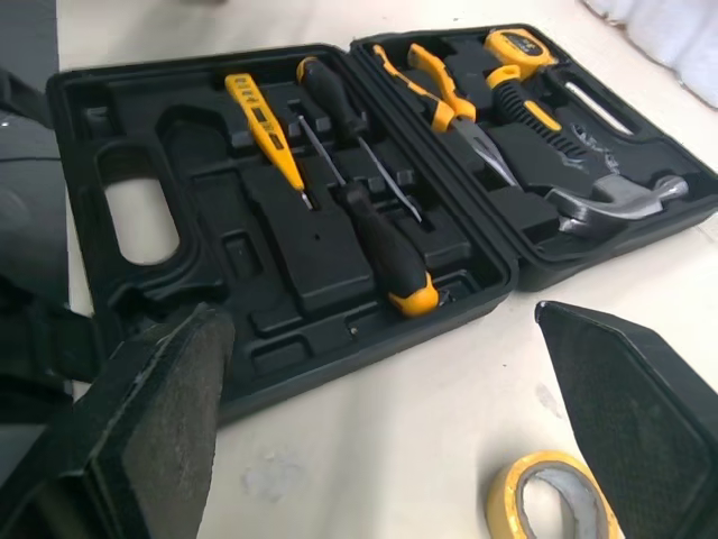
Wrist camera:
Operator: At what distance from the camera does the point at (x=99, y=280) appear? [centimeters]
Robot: 18.0 cm
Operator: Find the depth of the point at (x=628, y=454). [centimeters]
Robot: 7.0 cm
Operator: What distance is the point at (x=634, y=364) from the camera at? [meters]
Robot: 0.068 m
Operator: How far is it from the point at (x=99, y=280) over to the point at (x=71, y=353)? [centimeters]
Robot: 3.7 cm
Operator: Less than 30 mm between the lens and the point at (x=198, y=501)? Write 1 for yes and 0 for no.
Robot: 0
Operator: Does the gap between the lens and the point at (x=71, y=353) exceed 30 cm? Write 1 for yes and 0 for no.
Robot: 0
